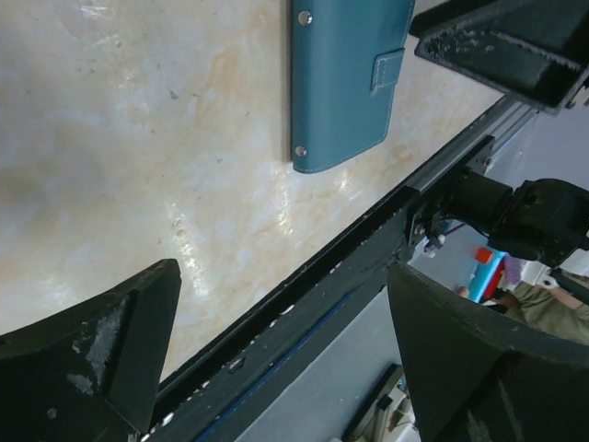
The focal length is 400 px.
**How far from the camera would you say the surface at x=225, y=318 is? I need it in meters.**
Approx. 0.282 m.

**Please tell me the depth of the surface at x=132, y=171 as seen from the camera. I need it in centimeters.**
Approx. 17.4 cm.

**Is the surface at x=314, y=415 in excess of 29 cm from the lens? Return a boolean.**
True

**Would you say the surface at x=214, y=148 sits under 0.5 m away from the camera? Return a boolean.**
True

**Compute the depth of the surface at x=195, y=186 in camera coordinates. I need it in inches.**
Approx. 8.1 in.

